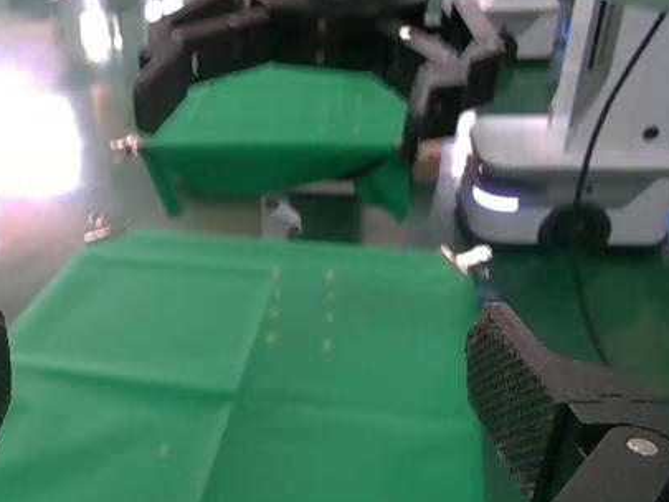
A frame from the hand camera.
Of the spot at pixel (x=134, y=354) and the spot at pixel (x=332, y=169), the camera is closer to the spot at pixel (x=134, y=354).
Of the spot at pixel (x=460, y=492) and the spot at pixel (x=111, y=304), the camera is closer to the spot at pixel (x=460, y=492).
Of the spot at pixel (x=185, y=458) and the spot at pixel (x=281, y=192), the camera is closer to the spot at pixel (x=185, y=458).
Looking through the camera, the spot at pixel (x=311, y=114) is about 73 inches away.
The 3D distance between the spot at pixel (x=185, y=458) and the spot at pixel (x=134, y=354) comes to 8 inches.
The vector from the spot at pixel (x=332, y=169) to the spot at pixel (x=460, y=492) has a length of 43 inches.
